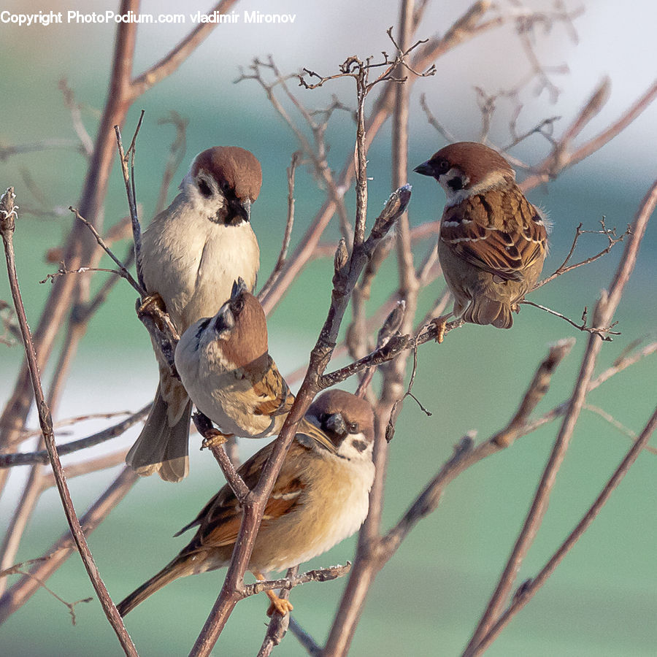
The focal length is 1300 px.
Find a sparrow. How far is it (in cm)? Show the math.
Location: (196, 283)
Edge pixels: (152, 473), (225, 149)
Size in pixels = √((225 − 152)² + (473 − 149)²) = 332 px
Physical size ≈ 13.5 cm
Distance from the camera = focal length × physical size ÷ size in pixels = 1300 × 13.5 ÷ 332 = 52.9 cm
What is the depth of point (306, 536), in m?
0.57
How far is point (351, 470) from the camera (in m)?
0.58
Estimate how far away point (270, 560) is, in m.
0.56
